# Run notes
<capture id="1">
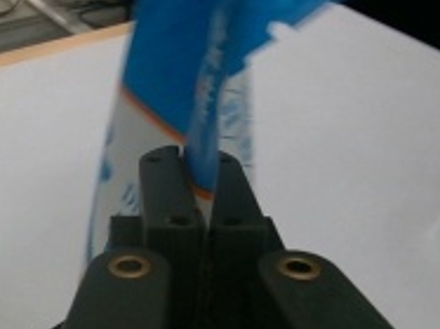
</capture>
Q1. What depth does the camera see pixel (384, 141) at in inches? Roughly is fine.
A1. Seen from the camera, pixel (384, 141) lies at a depth of 16 inches.

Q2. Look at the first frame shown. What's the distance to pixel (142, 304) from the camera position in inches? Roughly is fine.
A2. Judging by eye, pixel (142, 304) is 3 inches from the camera.

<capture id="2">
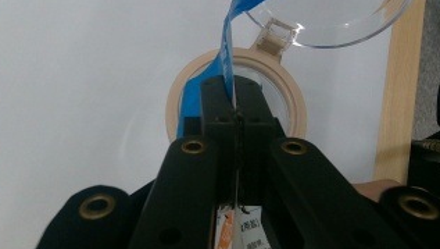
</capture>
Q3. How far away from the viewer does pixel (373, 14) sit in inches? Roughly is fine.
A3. The distance from the camera to pixel (373, 14) is 6 inches.

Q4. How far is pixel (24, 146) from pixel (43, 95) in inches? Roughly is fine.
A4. A string stretched from pixel (24, 146) to pixel (43, 95) would measure 2 inches.

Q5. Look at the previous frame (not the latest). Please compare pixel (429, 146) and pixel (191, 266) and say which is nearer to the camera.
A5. Of pixel (429, 146) and pixel (191, 266), the shallower in depth is pixel (191, 266).

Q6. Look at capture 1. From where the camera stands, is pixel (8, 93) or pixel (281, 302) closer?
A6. Of pixel (8, 93) and pixel (281, 302), the lower depth value goes to pixel (281, 302).

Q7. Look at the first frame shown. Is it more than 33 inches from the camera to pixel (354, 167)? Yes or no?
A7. No

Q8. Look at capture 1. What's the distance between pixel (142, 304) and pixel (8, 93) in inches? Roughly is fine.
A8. The straight-line distance between pixel (142, 304) and pixel (8, 93) is 13 inches.

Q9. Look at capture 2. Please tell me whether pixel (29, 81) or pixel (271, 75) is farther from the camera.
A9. Comparing pixel (271, 75) and pixel (29, 81), the more distant object is pixel (29, 81).

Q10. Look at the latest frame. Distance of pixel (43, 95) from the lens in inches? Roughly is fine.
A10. Pixel (43, 95) lies at roughly 10 inches from the camera.

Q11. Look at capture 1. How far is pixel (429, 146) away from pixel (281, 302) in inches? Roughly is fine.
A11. The segment joining pixel (429, 146) and pixel (281, 302) has a length of 15 inches.

